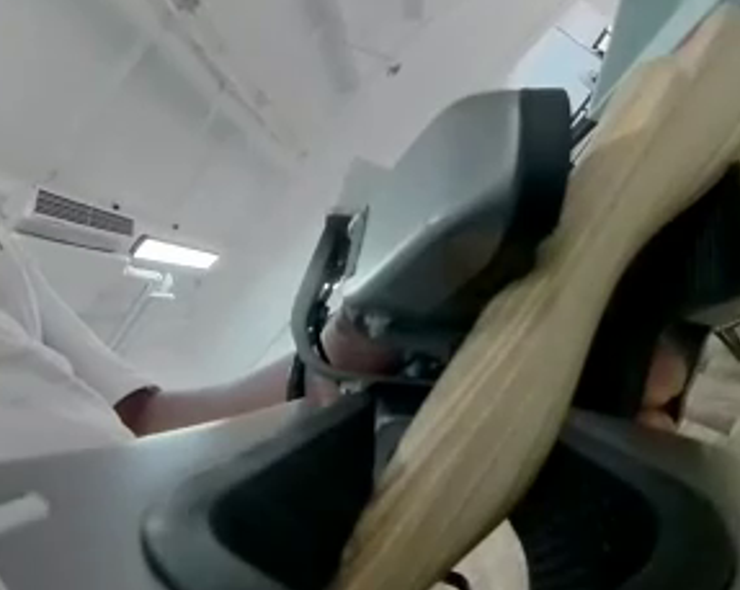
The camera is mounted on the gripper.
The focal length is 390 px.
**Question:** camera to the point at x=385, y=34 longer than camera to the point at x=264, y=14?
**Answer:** yes

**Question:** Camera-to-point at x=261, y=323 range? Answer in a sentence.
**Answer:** The z-distance from the camera to the point at x=261, y=323 is 16.9 ft.

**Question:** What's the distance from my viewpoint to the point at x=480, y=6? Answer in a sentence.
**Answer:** The range from the camera to the point at x=480, y=6 is 15.1 ft.

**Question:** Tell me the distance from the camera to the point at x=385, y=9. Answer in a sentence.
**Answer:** Along the camera's viewing axis, the point at x=385, y=9 is 13.7 ft out.

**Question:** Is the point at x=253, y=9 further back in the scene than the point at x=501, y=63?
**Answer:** no

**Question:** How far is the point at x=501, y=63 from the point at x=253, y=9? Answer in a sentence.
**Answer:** From the point at x=501, y=63 to the point at x=253, y=9 it is 11.7 ft.

